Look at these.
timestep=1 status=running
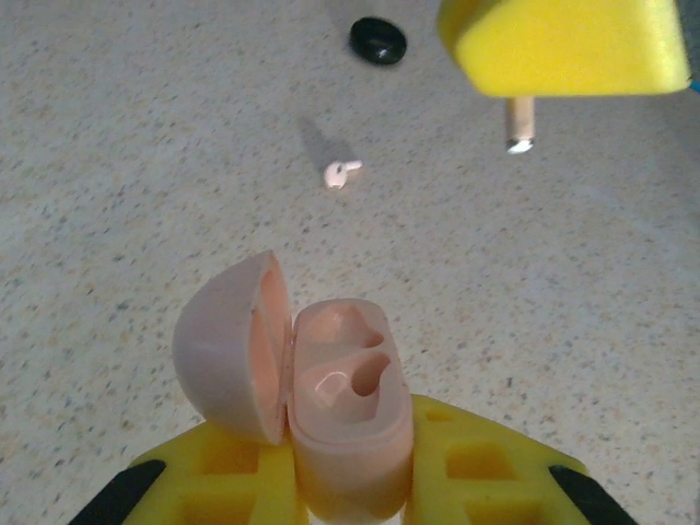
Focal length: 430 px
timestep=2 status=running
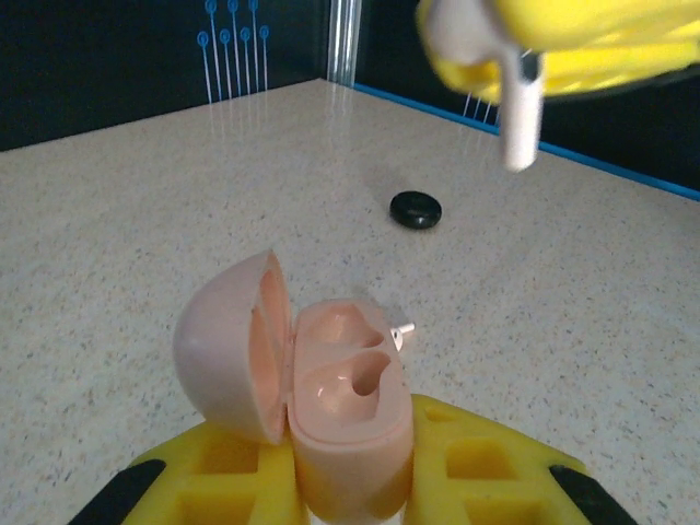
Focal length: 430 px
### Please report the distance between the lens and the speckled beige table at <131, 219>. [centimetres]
Its depth is about 37.1 cm.

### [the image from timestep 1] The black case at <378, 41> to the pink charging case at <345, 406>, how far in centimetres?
Looks like 33.3 cm.

